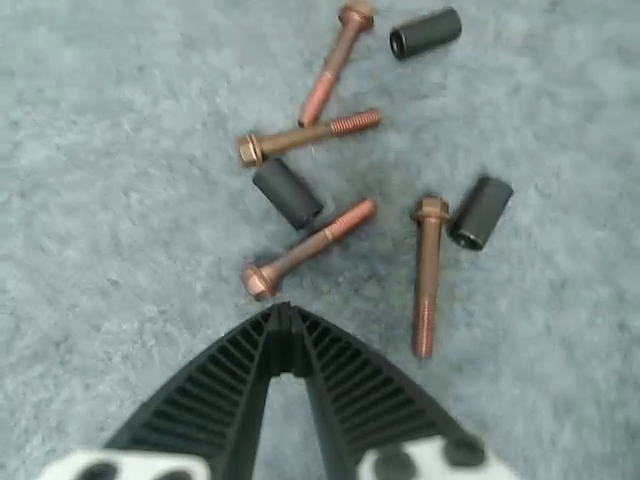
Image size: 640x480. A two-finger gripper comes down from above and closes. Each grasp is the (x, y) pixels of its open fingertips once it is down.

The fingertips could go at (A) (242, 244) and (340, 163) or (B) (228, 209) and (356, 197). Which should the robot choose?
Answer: A

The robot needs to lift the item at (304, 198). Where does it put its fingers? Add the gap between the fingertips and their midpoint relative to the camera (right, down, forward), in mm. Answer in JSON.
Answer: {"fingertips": [[258, 223], [318, 171]], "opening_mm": 40, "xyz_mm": [-15, -21, 226]}

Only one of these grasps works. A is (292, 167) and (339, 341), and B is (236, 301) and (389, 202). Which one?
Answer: B

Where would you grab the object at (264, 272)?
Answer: [[240, 307], [383, 195]]

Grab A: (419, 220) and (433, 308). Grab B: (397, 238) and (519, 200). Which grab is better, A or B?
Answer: B

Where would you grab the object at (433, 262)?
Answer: [[378, 194], [517, 264]]

